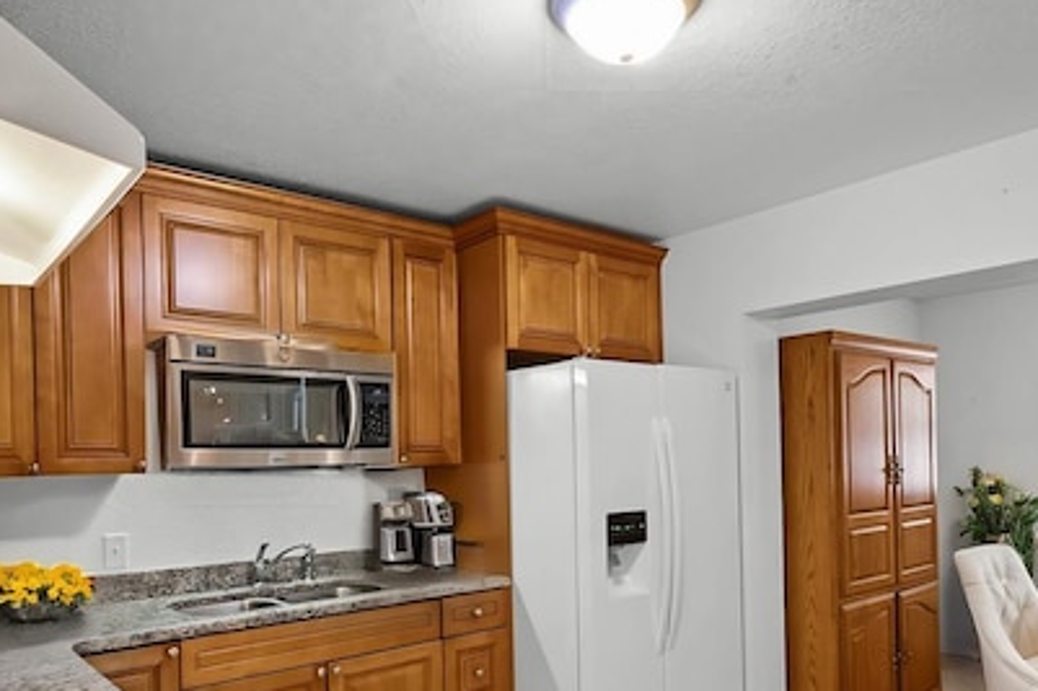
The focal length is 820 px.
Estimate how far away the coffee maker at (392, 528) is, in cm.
345.3
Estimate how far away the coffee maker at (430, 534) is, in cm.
342.4
